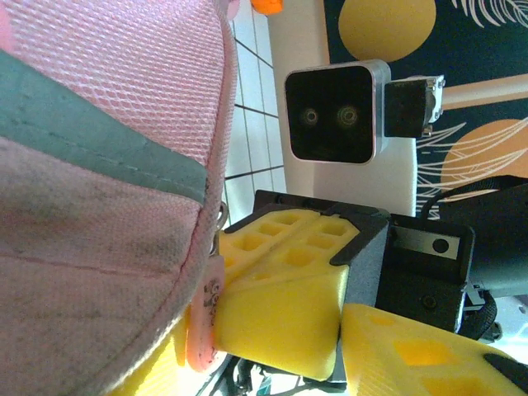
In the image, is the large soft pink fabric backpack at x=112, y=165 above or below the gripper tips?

In the image, the large soft pink fabric backpack at x=112, y=165 is above the gripper tips.

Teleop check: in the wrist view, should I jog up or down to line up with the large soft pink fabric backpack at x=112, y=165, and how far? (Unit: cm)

The TCP, moving up or down in the tool frame to center on the large soft pink fabric backpack, needs to go 5.2 centimetres up.

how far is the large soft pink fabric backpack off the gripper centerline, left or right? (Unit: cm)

Measured left/right from the fingertips, the large soft pink fabric backpack sits 2.8 centimetres left.

